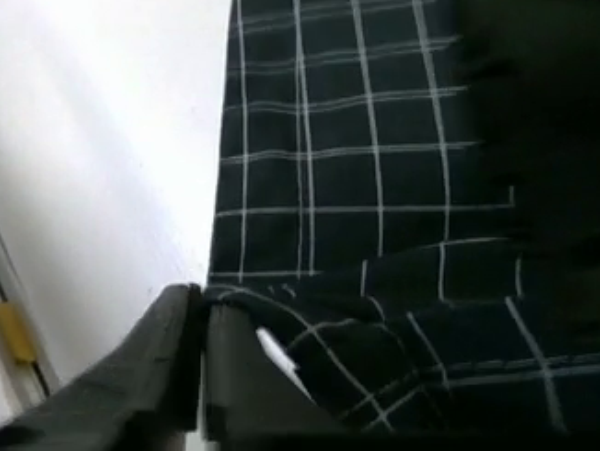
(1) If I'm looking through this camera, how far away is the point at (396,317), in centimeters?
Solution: 25.4
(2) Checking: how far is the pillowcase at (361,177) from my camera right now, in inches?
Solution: 10.7
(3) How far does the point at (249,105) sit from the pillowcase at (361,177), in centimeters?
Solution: 5.8
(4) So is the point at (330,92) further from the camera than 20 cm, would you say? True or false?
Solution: True.
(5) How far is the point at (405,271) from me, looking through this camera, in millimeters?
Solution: 260
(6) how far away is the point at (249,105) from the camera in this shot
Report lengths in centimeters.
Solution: 29.4
